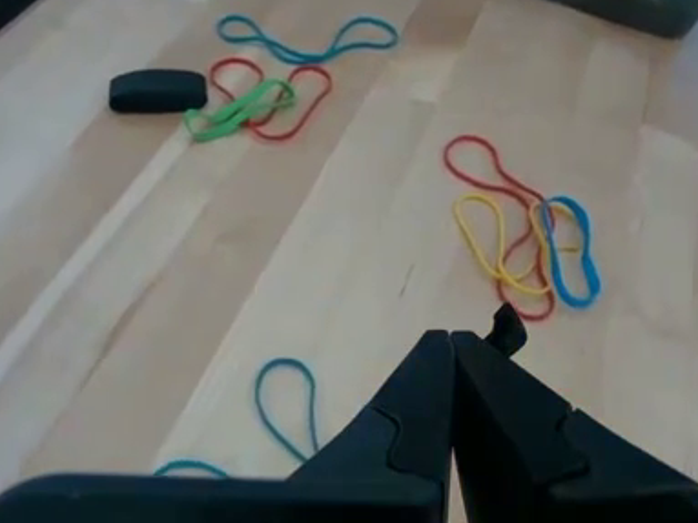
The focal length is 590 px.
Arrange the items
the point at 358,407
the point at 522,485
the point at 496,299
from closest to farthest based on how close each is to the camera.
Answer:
the point at 522,485 → the point at 358,407 → the point at 496,299

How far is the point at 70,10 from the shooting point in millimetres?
414

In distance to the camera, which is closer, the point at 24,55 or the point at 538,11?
the point at 24,55

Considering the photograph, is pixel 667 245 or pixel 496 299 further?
pixel 667 245

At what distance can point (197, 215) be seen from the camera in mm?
336

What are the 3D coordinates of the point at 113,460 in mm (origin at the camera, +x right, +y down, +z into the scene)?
(-103, 87, 264)

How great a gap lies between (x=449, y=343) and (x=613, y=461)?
0.041 m

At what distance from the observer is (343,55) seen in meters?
0.420

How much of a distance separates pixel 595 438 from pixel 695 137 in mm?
428

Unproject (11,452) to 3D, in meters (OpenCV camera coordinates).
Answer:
(-0.145, 0.083, 0.261)

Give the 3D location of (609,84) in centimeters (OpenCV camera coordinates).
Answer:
(19.7, -13.3, 43.3)

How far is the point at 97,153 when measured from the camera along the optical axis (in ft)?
1.155

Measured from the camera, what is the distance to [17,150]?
1.140 ft

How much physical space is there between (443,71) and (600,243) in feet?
0.545

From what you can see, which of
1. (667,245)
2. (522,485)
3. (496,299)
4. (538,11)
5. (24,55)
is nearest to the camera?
(522,485)

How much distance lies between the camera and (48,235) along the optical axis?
320mm

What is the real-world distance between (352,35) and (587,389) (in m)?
0.293

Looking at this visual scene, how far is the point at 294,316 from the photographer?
1.014ft

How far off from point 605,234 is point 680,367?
9.0 cm

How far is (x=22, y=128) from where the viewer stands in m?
0.356

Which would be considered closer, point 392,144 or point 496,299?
point 496,299

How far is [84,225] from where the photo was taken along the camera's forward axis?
0.326 m

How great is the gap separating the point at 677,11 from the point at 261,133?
0.347 m
